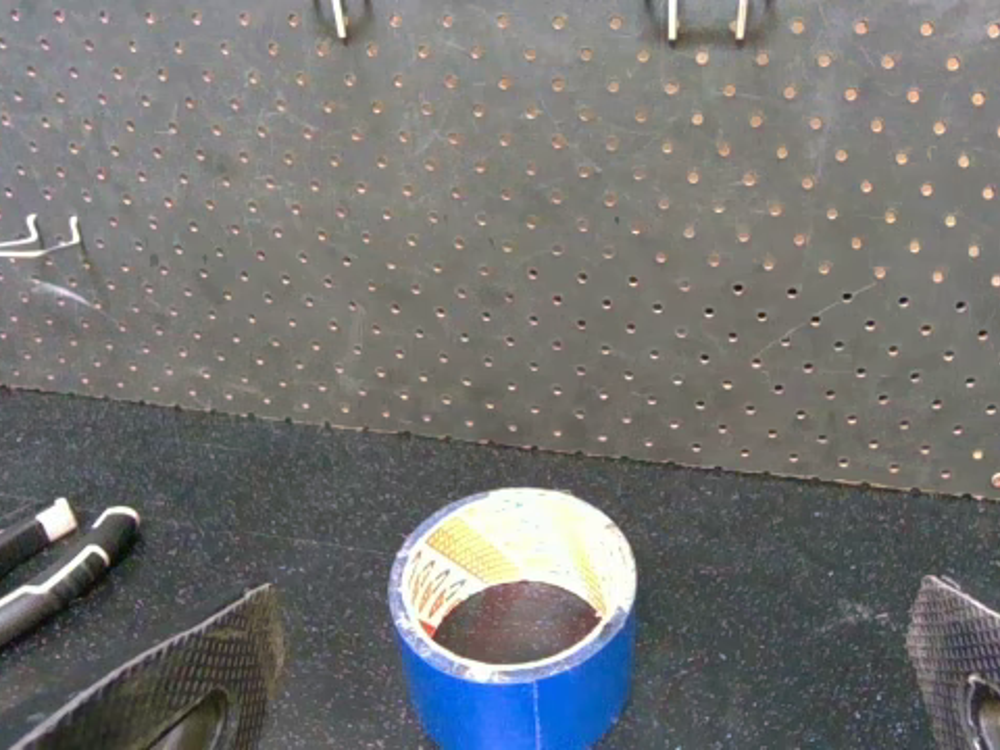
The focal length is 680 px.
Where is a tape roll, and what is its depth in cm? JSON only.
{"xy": [511, 534], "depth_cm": 27.8}
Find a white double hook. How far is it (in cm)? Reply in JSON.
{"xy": [3, 248], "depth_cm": 40.9}
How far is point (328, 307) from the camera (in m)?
0.378
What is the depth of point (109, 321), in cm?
41.4
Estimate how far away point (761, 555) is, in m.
0.314
